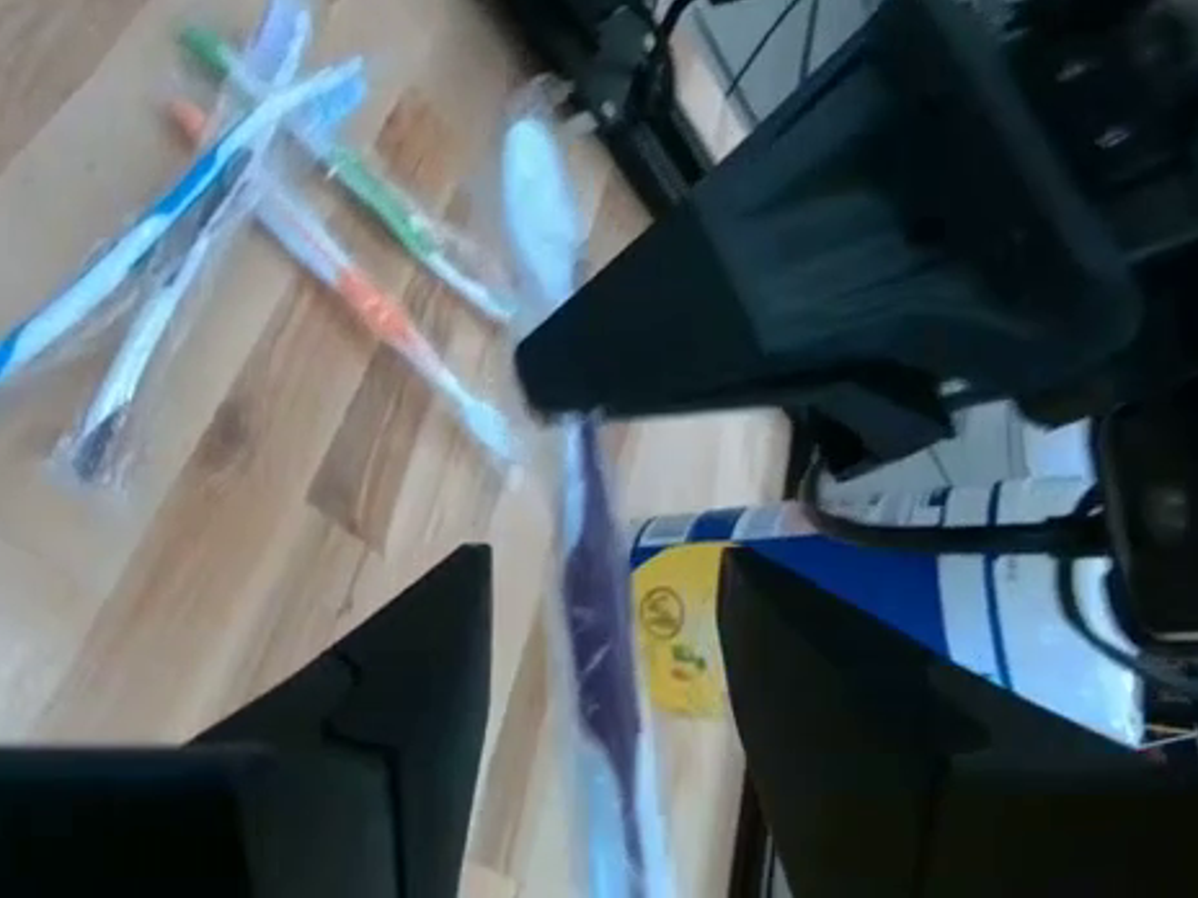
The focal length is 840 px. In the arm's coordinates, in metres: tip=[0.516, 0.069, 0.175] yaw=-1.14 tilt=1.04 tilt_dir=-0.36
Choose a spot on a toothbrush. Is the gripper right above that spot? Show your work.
Toothbrush: at (76, 303)
Where the gripper would land: (27, 634)
Error right in the picture ≈ -0.009 m (measured in the arm's xy plane; from this camera angle, the point appears right of the landing spot)
Error up in the picture ≈ 0.089 m
Picture right, in the arm's axes = (cos(yaw), sin(yaw)) = (cos(-1.14), sin(-1.14)) = (0.418, -0.909)
Picture up, in the arm's axes = (-sin(yaw), cos(yaw)) = (0.909, 0.418)
Move = error right × picture right + error up × picture up = -0.009 × (0.418, -0.909) + 0.089 × (0.909, 0.418) = (0.077, 0.045) m
Target = tip + move = (0.516, 0.069) + (0.077, 0.045) = (0.593, 0.114) m
Distance to move = √(0.077² + 0.045²) = 0.089 m
Lined up (within 0.02 m)? 0.089 ≥ 0.02, so no
